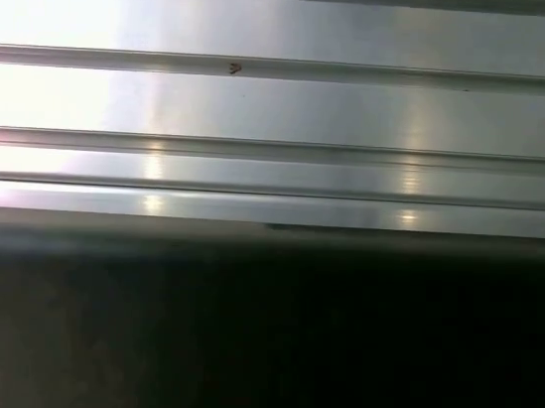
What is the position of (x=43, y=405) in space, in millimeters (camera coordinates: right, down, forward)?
(-95, 83, 158)

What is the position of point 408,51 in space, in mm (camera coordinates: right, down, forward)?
(66, -74, 192)

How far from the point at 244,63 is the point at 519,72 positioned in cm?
13.3

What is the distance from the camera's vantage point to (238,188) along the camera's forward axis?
0.188m

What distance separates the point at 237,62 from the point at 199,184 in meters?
0.063

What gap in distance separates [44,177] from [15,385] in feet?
0.305

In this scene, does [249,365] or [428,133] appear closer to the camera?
[249,365]

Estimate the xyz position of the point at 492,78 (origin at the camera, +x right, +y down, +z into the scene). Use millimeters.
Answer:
(107, -61, 194)

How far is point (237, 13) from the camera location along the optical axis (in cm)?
19.2

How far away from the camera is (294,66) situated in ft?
0.633

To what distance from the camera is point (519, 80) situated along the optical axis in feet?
0.637

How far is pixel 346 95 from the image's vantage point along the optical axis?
0.633ft

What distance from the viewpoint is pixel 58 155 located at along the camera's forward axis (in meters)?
0.189

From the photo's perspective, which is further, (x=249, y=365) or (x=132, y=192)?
(x=132, y=192)

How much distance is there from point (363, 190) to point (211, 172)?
73mm

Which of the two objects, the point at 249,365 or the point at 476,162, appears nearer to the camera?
the point at 249,365

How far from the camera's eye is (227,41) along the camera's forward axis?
0.628 ft

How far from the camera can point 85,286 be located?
161 millimetres

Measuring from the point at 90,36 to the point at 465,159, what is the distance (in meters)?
0.192

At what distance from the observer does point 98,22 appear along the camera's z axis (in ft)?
0.623

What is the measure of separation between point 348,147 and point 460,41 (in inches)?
2.95
